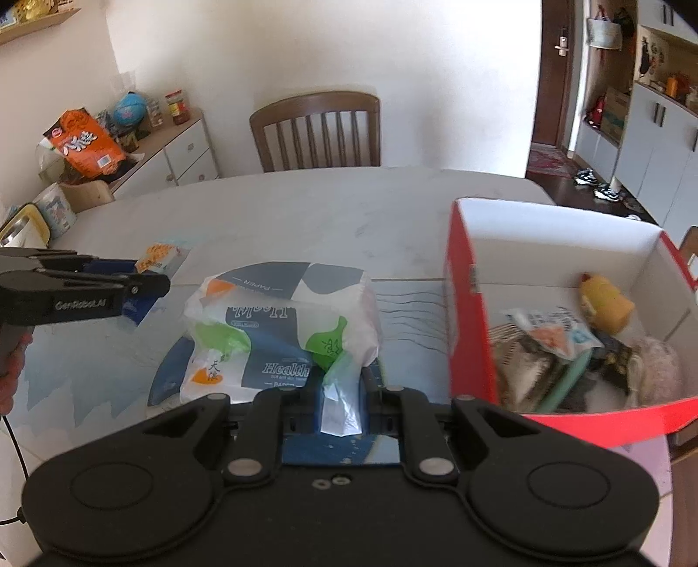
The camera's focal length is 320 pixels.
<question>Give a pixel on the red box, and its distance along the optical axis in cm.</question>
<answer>(469, 305), 22.3 centimetres</answer>
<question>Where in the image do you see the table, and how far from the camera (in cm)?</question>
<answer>(306, 210), 48.7 centimetres</answer>
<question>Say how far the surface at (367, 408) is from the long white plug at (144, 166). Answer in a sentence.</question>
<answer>I'd need a view that shows the long white plug, and this one doesn't.</answer>
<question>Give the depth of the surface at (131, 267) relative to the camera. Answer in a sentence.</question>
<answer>The estimated depth of the surface at (131, 267) from the camera is 23.0 centimetres.</answer>
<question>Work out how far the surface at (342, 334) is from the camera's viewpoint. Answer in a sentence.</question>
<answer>The range from the camera to the surface at (342, 334) is 13.7 centimetres.</answer>
